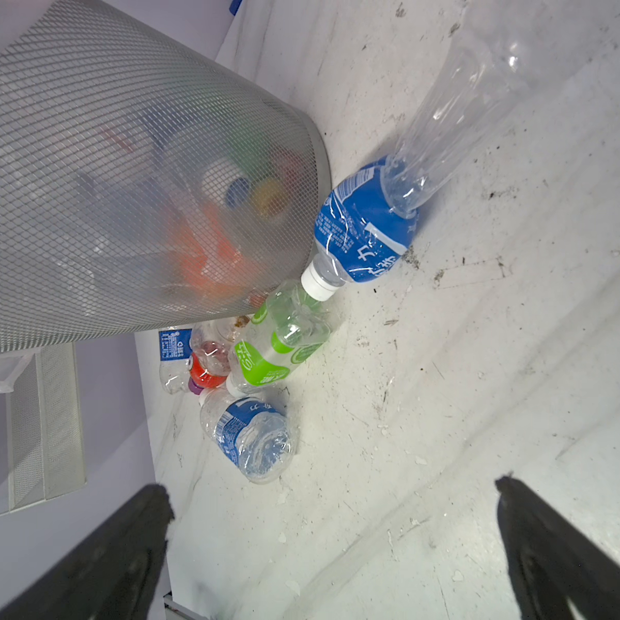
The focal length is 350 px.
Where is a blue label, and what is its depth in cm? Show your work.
Pixel: (362, 233)
Endpoints: (339, 185), (399, 255)
Apparent size = √((399 - 339)² + (255 - 185)²) = 92 px
Physical size ≈ 6.1 cm
Depth = focal length × physical size / apparent size = 350 × 6.1 / 92 = 23.2 cm
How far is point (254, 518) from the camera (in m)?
0.45
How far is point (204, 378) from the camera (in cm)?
44.4
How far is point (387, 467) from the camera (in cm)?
28.8
